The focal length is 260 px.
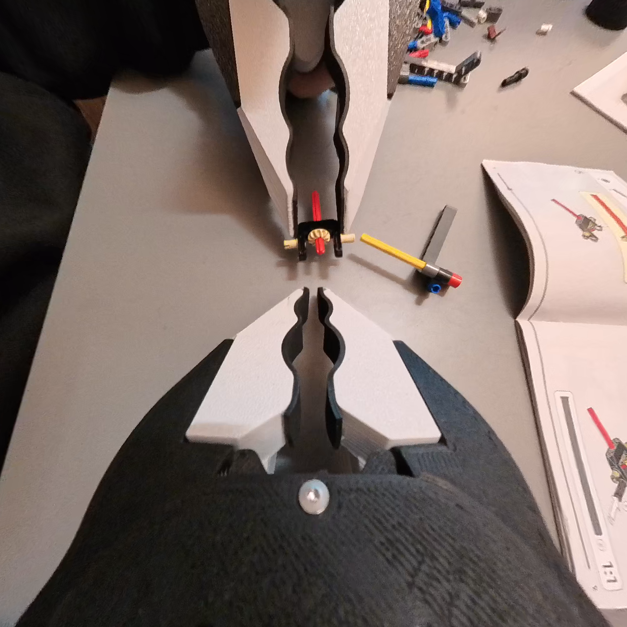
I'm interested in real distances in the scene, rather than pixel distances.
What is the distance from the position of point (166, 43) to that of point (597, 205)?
318 millimetres

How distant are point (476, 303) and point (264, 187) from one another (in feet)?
0.52

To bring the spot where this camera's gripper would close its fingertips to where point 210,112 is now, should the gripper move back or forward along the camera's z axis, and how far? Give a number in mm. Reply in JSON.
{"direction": "forward", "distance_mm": 47}

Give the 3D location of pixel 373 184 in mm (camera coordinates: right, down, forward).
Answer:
(43, -92, 189)

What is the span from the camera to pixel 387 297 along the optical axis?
16.3cm

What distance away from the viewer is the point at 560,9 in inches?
10.51

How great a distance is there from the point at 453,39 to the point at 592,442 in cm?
33.8

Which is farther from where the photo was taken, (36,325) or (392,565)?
(36,325)

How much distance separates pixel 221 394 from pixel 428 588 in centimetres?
5.8

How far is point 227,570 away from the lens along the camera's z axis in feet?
0.14

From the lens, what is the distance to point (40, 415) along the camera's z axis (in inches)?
5.21

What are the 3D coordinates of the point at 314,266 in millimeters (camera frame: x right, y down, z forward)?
(1, -30, 167)

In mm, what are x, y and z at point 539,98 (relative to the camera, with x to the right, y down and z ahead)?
(194, -184, 225)

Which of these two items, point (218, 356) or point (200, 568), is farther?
point (218, 356)

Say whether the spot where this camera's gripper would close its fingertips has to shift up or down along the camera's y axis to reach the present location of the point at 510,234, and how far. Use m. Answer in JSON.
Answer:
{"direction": "up", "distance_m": 0.040}

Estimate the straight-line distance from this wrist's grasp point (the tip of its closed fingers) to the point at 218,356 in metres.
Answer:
0.08

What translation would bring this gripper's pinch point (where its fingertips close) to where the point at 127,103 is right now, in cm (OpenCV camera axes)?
(-13.9, -14.3, 4.5)

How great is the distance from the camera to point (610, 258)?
0.15 m

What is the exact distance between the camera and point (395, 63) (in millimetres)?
119

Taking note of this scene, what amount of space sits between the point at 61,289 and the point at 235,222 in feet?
0.35

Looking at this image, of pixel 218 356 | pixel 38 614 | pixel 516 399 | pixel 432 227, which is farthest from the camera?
pixel 432 227

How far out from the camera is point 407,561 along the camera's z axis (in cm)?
4.2

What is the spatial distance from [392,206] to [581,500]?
195 millimetres

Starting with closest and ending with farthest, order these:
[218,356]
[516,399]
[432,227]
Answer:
[218,356] → [516,399] → [432,227]

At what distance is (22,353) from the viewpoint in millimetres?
147

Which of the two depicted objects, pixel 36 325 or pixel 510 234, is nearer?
pixel 36 325

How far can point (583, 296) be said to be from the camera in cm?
15.5
